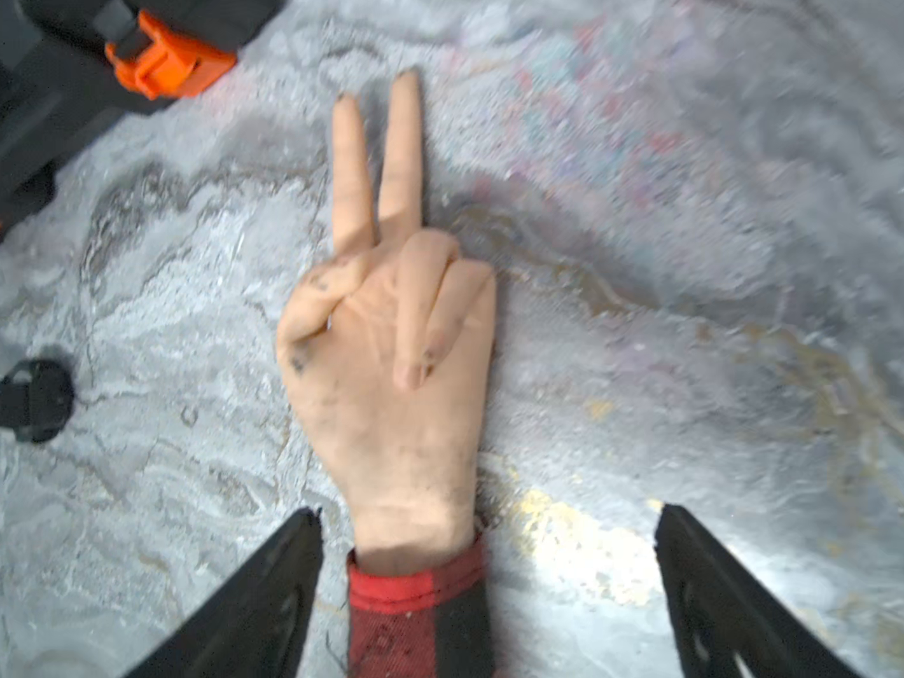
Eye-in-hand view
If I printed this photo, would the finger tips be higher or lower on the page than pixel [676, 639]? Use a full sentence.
In the photo, the finger tips appear higher than pixel [676, 639].
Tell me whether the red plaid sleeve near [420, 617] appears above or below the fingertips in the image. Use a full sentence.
In the image, the red plaid sleeve near [420, 617] is below the fingertips.
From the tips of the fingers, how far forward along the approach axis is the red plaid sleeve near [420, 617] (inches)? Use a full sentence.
In the gripper's forward direction, the gap from the tips to the red plaid sleeve near [420, 617] measures 0.9 inches.
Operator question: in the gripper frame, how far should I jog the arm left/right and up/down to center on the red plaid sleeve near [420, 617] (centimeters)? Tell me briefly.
Move 2.6 centimeters left and 7.6 centimeters down.
